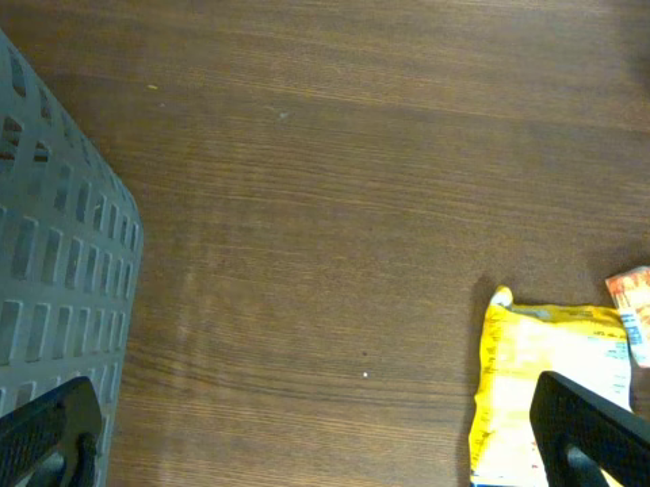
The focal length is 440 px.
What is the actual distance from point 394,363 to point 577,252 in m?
0.189

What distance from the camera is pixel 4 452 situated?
0.219 feet

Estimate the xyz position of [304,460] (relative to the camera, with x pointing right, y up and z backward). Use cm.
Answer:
(-1.7, -17.2, -34.7)

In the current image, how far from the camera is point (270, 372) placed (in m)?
0.361

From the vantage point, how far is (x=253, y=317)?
1.214 ft

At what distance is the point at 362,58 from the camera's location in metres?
0.424

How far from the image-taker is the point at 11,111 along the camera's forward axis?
0.182 metres

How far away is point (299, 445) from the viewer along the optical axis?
0.349 metres

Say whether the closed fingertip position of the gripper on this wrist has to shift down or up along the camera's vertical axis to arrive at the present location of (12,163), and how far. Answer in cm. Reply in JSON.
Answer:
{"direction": "up", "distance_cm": 6.9}

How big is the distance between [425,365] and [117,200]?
0.894 ft

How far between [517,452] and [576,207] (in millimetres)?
215

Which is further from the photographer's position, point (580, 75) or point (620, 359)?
point (580, 75)

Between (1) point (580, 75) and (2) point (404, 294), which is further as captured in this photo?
(1) point (580, 75)

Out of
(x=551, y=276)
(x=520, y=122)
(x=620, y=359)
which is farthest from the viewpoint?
(x=520, y=122)

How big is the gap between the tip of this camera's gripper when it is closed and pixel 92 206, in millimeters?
238

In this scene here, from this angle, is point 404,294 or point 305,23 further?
point 305,23

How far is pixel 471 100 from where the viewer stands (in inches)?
16.39

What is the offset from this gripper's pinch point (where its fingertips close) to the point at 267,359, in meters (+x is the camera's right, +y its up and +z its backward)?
(-0.045, -0.062, -0.268)

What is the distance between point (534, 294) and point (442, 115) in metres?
0.181

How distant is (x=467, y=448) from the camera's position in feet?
1.151

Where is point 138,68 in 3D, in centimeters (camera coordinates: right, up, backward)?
(-18.0, 16.9, -41.9)

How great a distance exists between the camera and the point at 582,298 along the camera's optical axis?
0.377 metres

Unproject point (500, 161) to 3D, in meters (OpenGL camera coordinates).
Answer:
(0.160, 0.075, -0.404)

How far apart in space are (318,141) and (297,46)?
10.2 cm

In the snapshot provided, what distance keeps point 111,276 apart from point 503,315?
0.303m

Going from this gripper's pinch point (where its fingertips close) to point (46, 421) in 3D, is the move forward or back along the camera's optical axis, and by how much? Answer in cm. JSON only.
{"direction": "back", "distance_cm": 1.9}

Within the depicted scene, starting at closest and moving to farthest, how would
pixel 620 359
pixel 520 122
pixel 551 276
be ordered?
pixel 620 359
pixel 551 276
pixel 520 122
